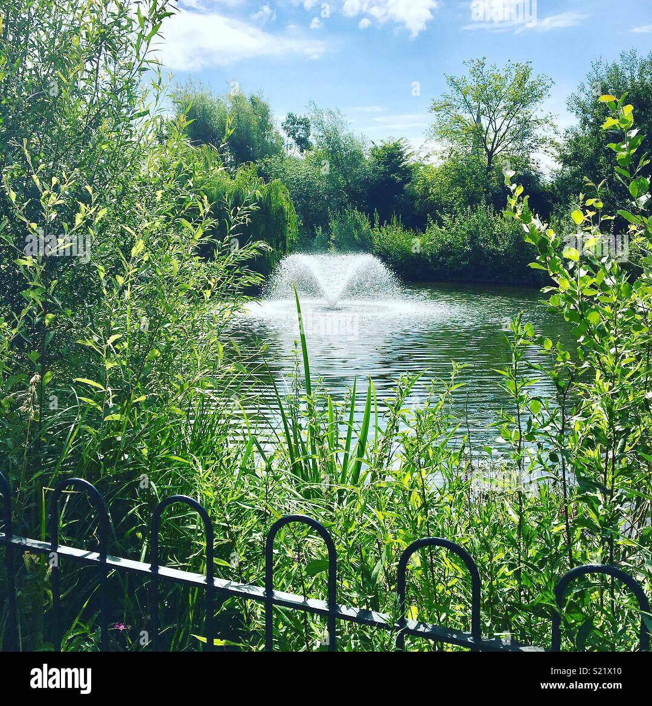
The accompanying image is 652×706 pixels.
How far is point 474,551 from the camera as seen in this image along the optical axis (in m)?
2.02

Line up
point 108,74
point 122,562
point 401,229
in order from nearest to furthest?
point 122,562, point 108,74, point 401,229

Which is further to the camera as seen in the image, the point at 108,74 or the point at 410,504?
the point at 108,74

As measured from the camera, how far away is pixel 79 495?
2.27 meters

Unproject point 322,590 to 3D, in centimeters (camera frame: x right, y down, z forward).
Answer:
(-1, 77, 211)

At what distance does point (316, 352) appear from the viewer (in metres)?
12.0

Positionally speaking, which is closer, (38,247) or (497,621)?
(497,621)

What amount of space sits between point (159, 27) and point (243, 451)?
1.85 m

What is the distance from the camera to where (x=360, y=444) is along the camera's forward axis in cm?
275

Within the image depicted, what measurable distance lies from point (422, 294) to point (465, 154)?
18.6m

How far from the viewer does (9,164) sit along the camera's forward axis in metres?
2.48

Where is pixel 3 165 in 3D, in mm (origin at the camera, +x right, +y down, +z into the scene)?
(-1240, -723, 2500)

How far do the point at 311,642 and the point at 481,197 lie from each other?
37554 mm

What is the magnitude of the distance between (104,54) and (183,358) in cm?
130

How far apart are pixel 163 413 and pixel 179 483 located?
281 millimetres

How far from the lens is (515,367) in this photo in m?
1.78

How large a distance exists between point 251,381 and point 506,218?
2360cm

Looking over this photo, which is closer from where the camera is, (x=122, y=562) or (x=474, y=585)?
(x=474, y=585)

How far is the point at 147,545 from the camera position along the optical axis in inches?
91.0

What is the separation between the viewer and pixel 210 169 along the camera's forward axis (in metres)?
2.83

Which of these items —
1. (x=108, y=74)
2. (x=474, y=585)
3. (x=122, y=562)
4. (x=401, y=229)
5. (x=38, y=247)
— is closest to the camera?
(x=474, y=585)

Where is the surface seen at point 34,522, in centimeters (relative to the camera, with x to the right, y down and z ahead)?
(-103, 60, 230)

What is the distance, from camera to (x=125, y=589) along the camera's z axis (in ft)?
7.19
